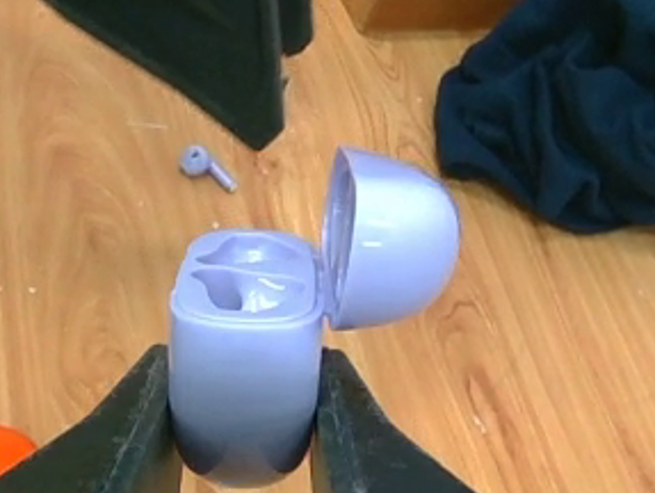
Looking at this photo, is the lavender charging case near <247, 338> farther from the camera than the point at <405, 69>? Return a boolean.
False
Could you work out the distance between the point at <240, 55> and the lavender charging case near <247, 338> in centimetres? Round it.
14 cm.
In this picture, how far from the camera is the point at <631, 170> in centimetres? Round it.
53 cm.
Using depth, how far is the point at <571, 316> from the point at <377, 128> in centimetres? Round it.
16 cm.
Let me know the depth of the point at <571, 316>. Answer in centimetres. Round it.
52 cm.
